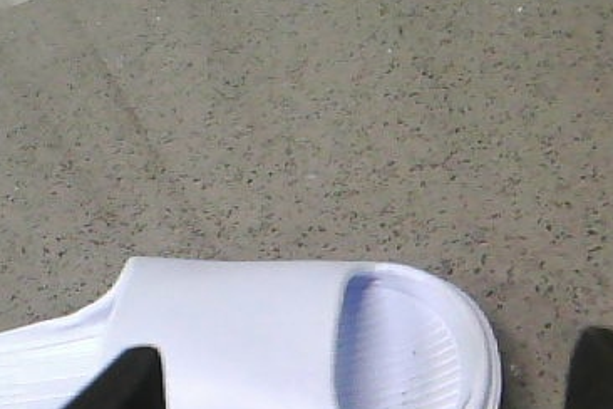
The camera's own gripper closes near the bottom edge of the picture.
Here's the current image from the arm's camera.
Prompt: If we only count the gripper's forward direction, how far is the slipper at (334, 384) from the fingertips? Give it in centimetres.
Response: 11.1 centimetres.

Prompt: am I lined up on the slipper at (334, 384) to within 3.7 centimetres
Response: No.

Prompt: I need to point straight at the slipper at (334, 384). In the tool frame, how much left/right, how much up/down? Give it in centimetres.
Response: Left: 0.9 centimetres, then down: 7.6 centimetres.

